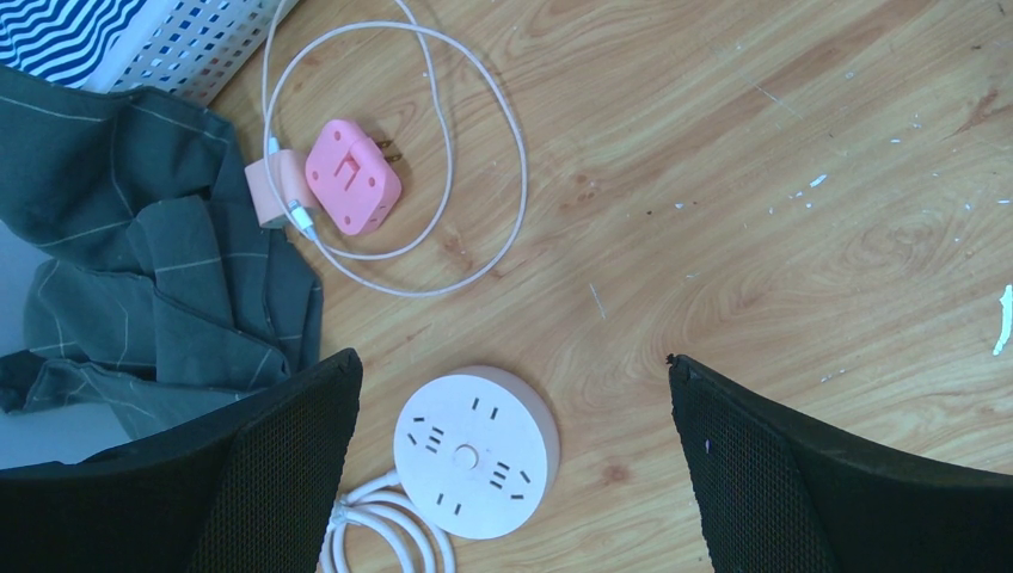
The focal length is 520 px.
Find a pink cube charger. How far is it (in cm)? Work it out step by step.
Position in the image: (352, 179)
Endpoints: (321, 133), (381, 222)
Apparent span = sqrt((381 - 321)^2 + (222 - 133)^2) = 107 px
Real span ≈ 7.0 cm
Depth = focal length * real span / apparent span = 520 * 7.0 / 107 = 34.0 cm
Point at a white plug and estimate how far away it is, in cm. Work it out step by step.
Position in the image: (476, 436)
Endpoints: (446, 375), (509, 532)
Apparent span = sqrt((509 - 446)^2 + (532 - 375)^2) = 169 px
Real span ≈ 9.9 cm
Depth = focal length * real span / apparent span = 520 * 9.9 / 169 = 30.5 cm
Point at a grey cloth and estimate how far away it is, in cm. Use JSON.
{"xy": [173, 307], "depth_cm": 31.1}
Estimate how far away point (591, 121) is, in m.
0.303
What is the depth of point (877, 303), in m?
0.261
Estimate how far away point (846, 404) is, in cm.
26.7
